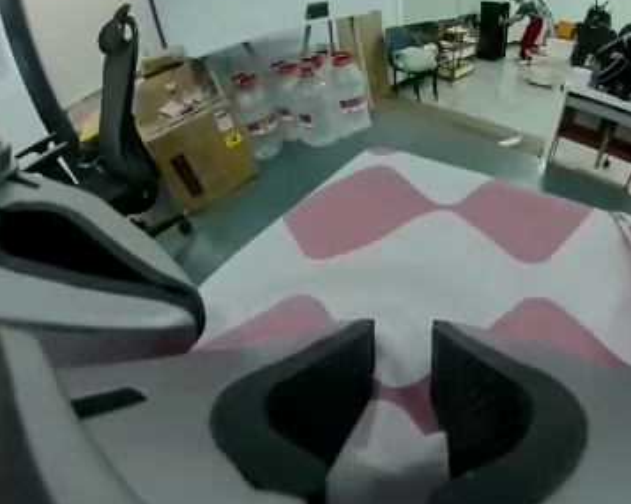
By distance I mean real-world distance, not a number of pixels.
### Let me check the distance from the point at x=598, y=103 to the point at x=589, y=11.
approx 2.43 m

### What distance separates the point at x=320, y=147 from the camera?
It's about 1.73 m away.

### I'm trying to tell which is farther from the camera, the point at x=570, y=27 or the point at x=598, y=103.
The point at x=570, y=27 is deeper.

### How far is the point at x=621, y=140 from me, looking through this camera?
The point at x=621, y=140 sits about 0.79 m away.

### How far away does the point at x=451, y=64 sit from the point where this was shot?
Approximately 2.61 m.

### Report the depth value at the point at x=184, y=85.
That's 1.47 m.

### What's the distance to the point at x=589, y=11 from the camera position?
About 1.07 m.

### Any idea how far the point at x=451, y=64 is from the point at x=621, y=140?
The distance is about 2.62 m.

